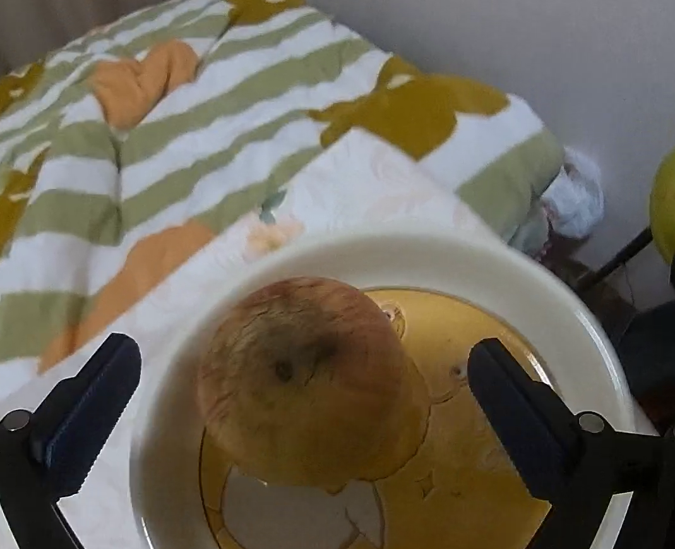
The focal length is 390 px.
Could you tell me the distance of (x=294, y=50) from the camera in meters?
0.586

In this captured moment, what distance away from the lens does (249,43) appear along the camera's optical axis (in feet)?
2.009

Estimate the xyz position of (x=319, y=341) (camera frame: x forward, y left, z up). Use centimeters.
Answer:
(11.0, 0.5, -1.9)

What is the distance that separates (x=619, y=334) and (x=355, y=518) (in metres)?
0.571

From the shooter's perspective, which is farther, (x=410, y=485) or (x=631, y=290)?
(x=631, y=290)

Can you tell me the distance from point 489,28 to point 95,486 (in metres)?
0.779

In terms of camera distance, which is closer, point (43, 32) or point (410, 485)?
point (410, 485)

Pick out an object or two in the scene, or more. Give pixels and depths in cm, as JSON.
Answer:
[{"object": "plate", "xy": [434, 251], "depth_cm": 17.0}, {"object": "reddish apple", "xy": [299, 383], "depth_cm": 10.5}]

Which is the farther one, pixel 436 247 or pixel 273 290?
pixel 436 247

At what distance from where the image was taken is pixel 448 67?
27.35 inches

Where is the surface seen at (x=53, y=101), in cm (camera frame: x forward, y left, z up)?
(56.4, 56.4, 32.9)

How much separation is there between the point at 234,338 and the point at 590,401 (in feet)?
0.499

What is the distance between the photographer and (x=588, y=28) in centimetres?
40.7

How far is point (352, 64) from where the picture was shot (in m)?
0.562

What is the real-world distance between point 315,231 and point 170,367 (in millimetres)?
108

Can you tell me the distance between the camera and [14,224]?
1.290 feet

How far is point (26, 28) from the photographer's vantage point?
66.5 cm

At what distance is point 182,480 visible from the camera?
0.133m
